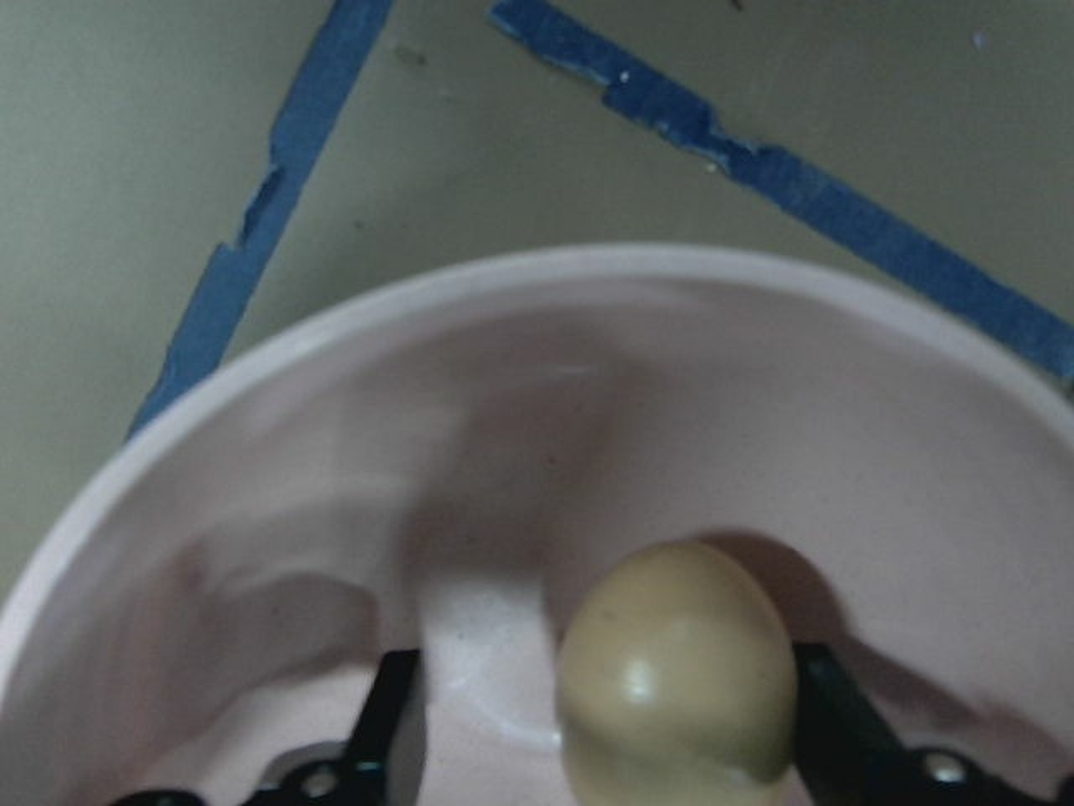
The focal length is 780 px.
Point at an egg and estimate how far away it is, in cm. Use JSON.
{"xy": [677, 684], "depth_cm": 13.8}
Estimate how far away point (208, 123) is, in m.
0.142
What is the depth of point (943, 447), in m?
0.160
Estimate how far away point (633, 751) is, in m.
0.138
